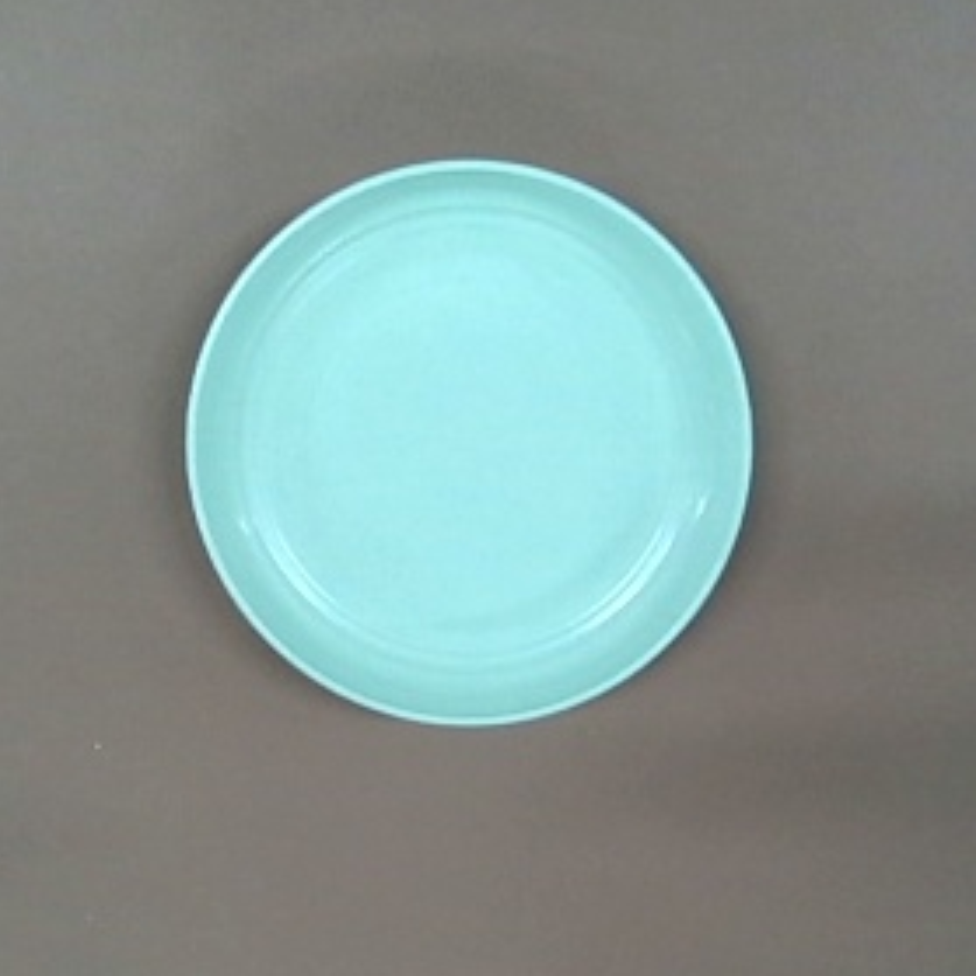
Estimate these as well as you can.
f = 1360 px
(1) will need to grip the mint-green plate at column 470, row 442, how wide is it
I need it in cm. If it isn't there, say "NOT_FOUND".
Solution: 19.8
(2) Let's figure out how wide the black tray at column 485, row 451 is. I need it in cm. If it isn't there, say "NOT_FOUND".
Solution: NOT_FOUND
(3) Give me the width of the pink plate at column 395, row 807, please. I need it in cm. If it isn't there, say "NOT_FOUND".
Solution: NOT_FOUND
